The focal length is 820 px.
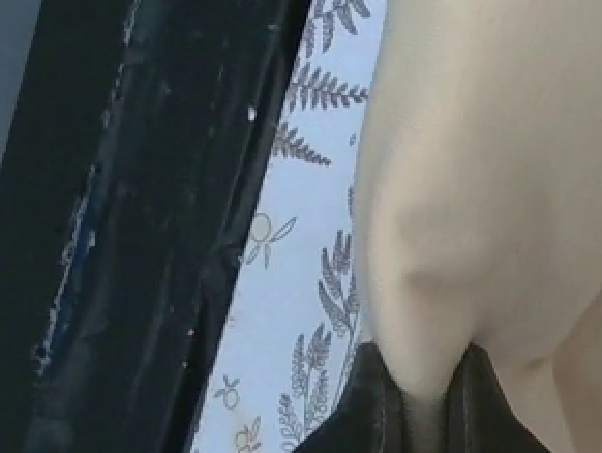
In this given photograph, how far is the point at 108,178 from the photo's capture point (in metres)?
0.296

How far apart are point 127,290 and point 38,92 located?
0.298 ft

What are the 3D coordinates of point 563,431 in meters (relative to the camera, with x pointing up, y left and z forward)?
(-0.044, -0.056, 0.165)

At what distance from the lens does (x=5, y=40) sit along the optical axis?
0.345 meters

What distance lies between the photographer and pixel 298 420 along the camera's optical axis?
9.15 inches

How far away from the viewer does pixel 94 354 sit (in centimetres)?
29.4

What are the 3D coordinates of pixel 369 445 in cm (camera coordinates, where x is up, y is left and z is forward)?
(-2.6, -0.8, 9.5)

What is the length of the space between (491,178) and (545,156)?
0.040 ft

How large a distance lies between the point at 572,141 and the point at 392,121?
3.3 cm

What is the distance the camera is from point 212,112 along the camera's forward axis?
0.269 meters

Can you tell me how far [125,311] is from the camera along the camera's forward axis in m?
0.286

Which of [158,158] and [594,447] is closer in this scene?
[594,447]

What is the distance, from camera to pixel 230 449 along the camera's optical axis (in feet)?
0.815

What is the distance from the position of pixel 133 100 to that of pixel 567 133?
19.2cm

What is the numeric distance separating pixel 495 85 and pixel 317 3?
130 millimetres

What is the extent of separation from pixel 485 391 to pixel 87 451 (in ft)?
0.692

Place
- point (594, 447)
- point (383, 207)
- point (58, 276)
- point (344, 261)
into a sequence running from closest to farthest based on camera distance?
point (383, 207), point (594, 447), point (344, 261), point (58, 276)

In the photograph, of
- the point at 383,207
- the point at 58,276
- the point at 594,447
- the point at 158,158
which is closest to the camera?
the point at 383,207

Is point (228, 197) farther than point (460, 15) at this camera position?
Yes

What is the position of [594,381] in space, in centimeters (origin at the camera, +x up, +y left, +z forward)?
(-3.4, -6.4, 16.8)

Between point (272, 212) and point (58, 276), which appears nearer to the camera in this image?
point (272, 212)

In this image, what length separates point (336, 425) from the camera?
0.340ft

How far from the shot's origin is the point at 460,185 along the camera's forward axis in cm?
12.0
